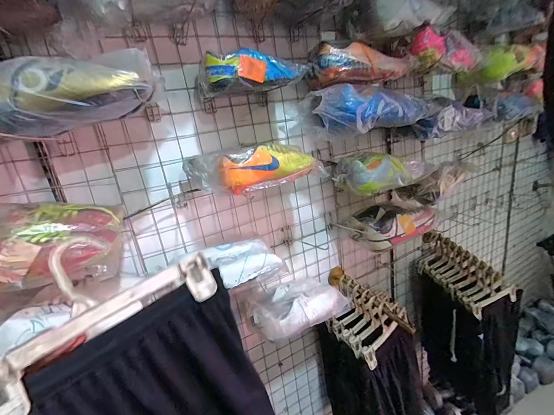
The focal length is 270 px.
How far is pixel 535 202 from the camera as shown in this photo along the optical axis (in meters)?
1.486

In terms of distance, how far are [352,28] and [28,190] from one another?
2.733ft

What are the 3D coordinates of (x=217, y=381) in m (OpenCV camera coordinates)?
(-0.080, 0.236, 0.364)

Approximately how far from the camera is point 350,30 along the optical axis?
2.343 ft

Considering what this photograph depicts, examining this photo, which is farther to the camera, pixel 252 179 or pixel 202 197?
pixel 202 197

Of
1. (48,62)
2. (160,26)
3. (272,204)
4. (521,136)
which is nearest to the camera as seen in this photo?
(48,62)

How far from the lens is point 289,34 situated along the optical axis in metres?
0.709

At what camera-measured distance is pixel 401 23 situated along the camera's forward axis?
0.675m

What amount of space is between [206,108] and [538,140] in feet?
5.601

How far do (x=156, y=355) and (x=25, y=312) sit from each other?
282mm

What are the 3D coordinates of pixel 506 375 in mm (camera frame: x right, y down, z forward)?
(806, 593, 947)

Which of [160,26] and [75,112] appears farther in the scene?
[160,26]

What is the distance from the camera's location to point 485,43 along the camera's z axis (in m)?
1.057

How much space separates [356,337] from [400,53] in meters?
0.836

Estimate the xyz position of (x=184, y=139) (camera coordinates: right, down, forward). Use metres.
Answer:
(-0.221, -0.163, 0.644)

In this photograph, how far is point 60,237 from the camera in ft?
1.419

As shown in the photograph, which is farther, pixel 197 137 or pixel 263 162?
pixel 197 137

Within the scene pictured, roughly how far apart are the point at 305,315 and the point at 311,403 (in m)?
0.562

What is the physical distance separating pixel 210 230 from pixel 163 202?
0.140 meters

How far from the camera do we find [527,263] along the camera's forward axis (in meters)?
1.697

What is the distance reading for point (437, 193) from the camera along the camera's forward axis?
2.770ft

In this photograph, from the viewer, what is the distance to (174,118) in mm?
625

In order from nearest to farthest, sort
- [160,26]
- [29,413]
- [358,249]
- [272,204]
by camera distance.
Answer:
[29,413], [160,26], [272,204], [358,249]
